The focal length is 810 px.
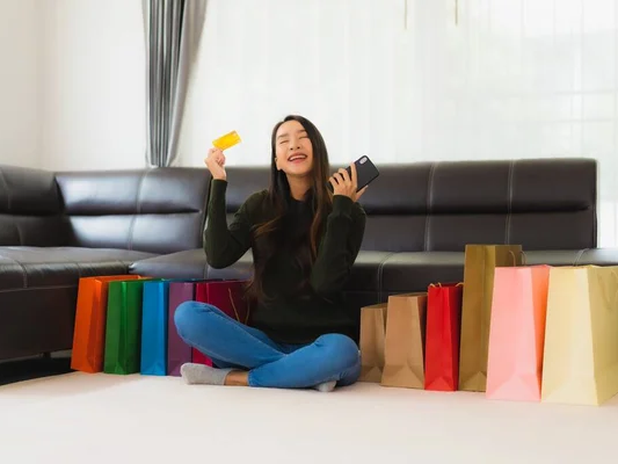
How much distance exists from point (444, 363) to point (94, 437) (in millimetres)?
1081

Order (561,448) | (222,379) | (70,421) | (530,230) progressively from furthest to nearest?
(530,230) > (222,379) > (70,421) > (561,448)

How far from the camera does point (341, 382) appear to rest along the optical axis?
2.47 m

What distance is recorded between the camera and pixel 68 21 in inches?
179

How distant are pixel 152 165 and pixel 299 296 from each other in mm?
1901

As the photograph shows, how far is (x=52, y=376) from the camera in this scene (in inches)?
109

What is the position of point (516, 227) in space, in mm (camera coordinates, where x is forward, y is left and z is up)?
(3181, -812, 16)

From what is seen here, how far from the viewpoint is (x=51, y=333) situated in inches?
109

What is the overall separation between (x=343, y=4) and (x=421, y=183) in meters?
1.12

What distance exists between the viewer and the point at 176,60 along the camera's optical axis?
4.21 m

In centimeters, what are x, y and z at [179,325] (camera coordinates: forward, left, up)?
(253, 40, -29)

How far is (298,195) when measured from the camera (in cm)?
271

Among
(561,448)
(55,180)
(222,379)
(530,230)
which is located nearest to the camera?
(561,448)

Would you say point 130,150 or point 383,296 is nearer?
point 383,296

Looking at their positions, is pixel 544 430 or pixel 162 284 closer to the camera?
pixel 544 430

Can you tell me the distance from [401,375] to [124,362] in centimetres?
96

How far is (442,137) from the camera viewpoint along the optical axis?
148 inches

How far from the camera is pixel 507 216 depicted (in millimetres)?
3230

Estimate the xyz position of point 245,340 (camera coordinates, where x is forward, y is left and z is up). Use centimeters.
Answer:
(247, 19, -33)

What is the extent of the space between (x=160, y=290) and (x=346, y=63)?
1693 mm

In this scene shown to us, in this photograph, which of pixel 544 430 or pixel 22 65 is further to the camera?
pixel 22 65

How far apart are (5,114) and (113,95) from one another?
0.57 m

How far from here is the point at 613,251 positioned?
9.32 feet
